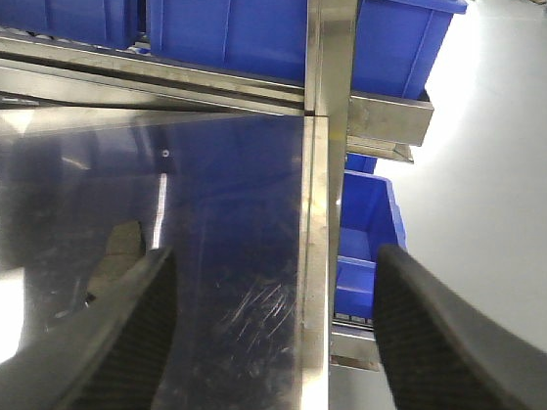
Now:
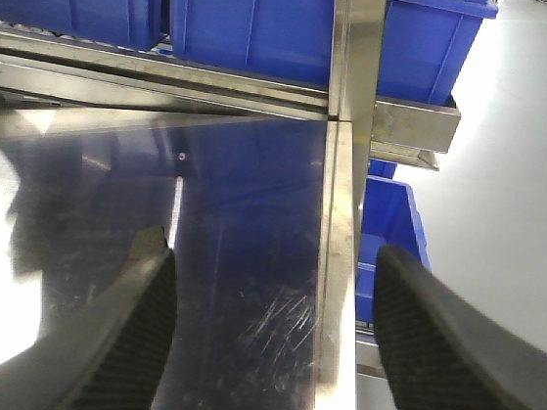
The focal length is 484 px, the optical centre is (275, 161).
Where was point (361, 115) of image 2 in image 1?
[337, 110]
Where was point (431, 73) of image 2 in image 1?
[404, 69]
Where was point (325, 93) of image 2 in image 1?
[301, 89]
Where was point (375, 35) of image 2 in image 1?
[347, 32]
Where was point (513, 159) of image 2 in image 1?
[491, 152]
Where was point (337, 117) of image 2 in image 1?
[313, 112]
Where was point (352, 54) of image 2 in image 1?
[327, 50]
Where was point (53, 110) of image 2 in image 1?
[30, 109]
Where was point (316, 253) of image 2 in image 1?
[291, 244]
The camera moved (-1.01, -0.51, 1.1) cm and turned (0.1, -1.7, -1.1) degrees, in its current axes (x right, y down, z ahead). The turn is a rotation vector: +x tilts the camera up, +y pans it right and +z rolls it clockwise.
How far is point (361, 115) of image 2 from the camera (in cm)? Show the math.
Match in image 1: (337, 110)
Lens distortion: small
Corrected for the turn = (337, 110) rotated by (-0.1, 1.7, 1.1) degrees = (353, 112)
Disparity in x = 353 − 361 = -8 px, too small to triangulate
Depth ≈ 69.1 cm
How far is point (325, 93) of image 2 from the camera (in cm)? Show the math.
Match in image 1: (301, 89)
Lens distortion: small
Corrected for the turn = (301, 89) rotated by (-0.1, 1.7, 1.1) degrees = (317, 90)
Disparity in x = 317 − 325 = -8 px, too small to triangulate
Depth ≈ 72.8 cm
